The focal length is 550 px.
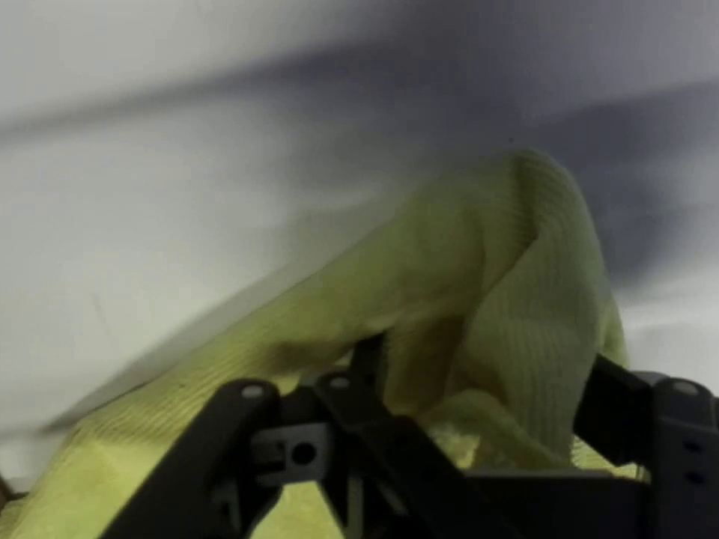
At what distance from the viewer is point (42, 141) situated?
0.139 meters

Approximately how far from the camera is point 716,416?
0.117 meters

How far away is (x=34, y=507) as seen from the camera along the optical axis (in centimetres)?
16.9

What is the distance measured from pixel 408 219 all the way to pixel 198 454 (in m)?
0.076

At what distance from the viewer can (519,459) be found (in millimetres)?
116

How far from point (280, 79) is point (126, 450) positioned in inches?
4.41

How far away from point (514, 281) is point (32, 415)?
15.4 centimetres

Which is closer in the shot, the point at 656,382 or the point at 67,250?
the point at 656,382

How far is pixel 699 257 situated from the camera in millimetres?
155

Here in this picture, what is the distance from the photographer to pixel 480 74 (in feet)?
0.439

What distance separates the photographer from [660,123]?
0.456 ft

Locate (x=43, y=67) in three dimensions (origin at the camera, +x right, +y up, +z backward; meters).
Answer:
(-0.076, 0.048, -0.132)

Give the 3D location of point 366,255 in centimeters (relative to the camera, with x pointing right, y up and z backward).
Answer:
(0.2, 0.4, -14.4)

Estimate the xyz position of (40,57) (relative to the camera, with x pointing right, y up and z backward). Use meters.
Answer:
(-0.076, 0.051, -0.131)

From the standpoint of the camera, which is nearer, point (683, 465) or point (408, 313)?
point (683, 465)

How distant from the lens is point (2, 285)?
0.511 feet

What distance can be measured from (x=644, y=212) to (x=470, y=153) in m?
0.051

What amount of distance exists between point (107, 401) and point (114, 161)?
78mm

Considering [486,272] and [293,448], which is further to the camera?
[486,272]

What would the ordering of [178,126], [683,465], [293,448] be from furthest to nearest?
[178,126] → [293,448] → [683,465]

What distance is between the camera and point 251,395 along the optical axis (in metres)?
0.115

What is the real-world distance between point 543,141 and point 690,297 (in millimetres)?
68

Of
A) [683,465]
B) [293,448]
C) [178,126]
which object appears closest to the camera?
[683,465]
